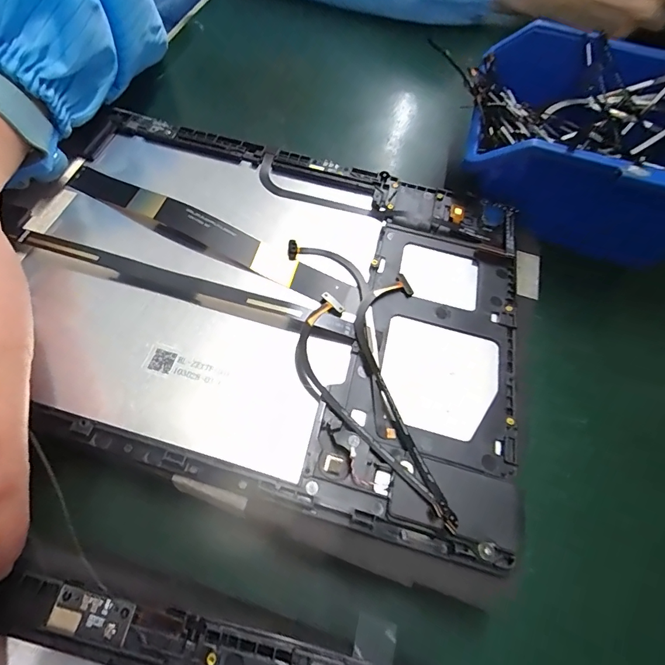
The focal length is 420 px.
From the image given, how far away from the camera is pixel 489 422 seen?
15.1 centimetres

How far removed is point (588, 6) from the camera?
0.306 m

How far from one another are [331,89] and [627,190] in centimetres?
28.4

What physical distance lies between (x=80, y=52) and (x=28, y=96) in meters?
0.030

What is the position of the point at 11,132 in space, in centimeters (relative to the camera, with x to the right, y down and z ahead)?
(-11.7, -7.2, 13.7)

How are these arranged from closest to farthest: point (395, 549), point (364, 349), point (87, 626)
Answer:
point (87, 626), point (395, 549), point (364, 349)

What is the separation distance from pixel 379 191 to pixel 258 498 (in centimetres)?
13.8

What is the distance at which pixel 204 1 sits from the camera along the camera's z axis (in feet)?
1.179

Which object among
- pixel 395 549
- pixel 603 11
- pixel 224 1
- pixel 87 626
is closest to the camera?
pixel 87 626

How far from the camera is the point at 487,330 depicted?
0.167 m

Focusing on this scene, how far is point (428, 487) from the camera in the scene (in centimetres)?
13.3

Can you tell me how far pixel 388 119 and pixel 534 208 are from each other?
0.675 feet

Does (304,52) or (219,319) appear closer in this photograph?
(219,319)

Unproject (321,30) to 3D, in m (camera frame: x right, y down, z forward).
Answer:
(-0.010, -0.257, 0.333)

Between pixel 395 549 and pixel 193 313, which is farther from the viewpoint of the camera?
pixel 193 313

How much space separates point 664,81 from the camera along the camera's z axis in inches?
8.90

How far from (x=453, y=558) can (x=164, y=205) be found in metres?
0.168

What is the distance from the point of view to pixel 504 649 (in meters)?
0.147

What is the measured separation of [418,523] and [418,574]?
1.4 centimetres

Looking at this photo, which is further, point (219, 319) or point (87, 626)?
point (219, 319)

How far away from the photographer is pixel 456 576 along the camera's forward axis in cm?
13.1

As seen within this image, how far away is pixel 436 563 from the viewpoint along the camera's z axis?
0.132m

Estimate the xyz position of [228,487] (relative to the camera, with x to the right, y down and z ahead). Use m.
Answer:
(-0.033, 0.047, 0.131)
